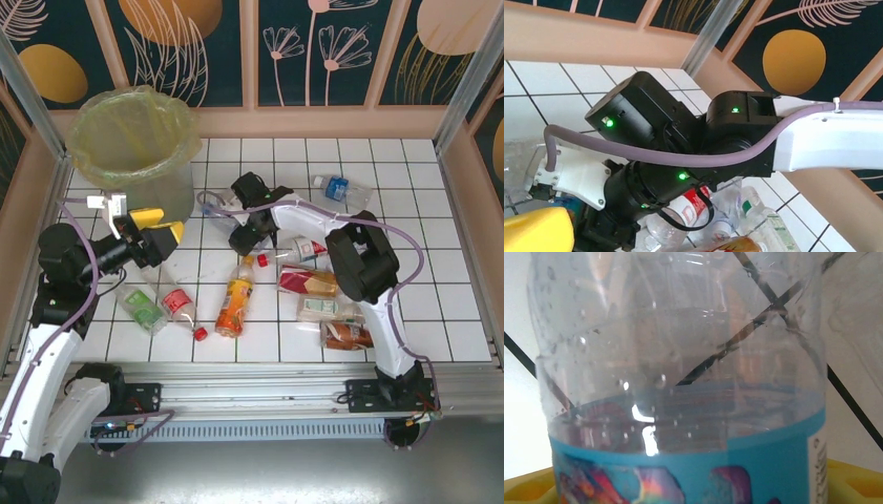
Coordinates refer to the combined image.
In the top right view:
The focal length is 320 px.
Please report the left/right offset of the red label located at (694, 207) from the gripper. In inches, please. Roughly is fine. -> left: 2 inches
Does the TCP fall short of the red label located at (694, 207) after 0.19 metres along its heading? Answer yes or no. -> yes
